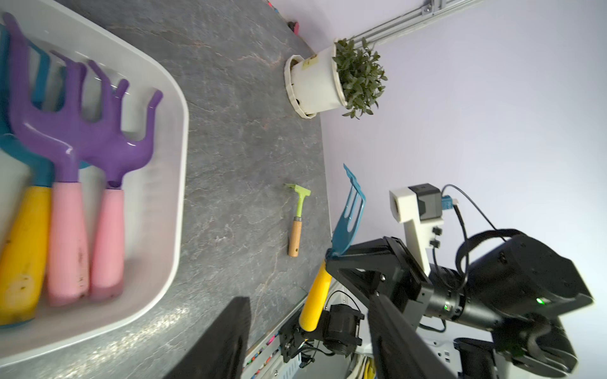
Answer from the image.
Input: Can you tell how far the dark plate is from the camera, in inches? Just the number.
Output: no dark plate in this image
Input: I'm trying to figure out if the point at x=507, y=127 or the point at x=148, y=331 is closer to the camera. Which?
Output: point at x=148, y=331
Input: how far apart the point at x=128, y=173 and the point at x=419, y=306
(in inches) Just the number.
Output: 13.3
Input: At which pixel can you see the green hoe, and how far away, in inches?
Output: x=297, y=223, 19.9 in
